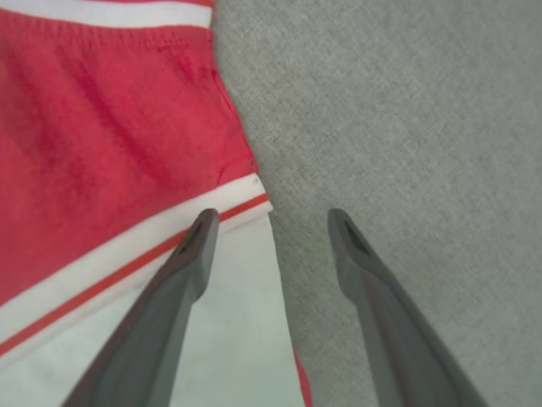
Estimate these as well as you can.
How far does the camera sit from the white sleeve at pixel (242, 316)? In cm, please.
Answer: 12.0 centimetres
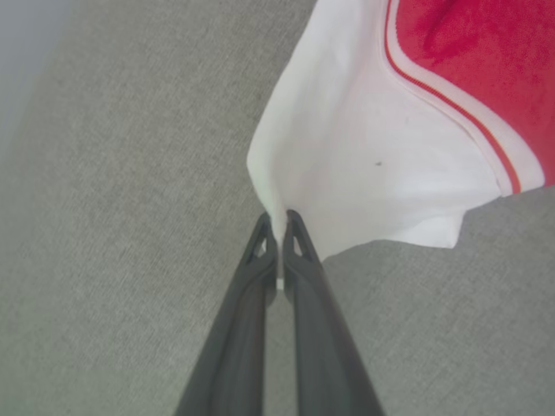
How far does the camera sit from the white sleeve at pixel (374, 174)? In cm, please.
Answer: 13.3 centimetres
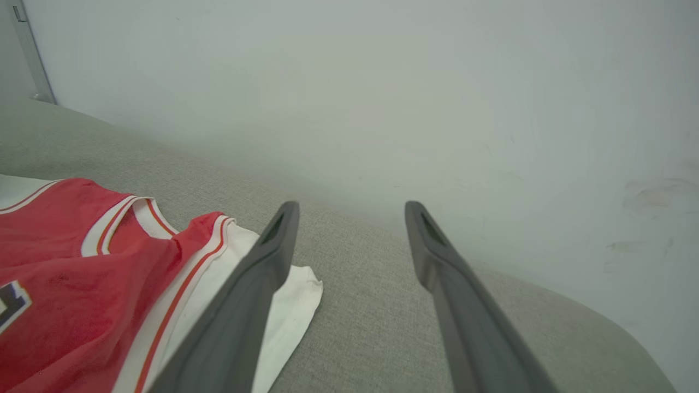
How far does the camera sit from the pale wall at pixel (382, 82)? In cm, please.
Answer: 41.5 centimetres
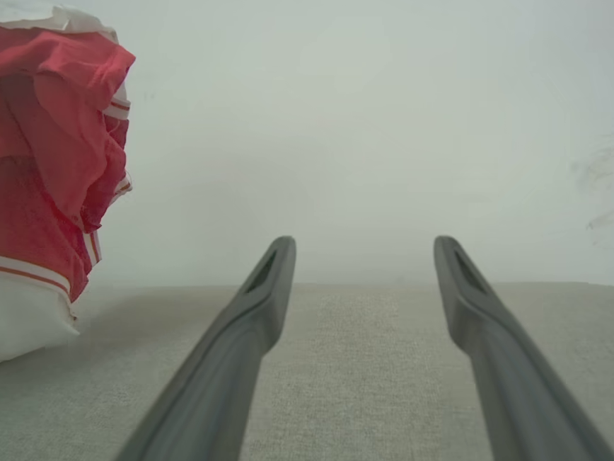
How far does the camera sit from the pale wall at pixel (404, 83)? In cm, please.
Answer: 50.3 centimetres
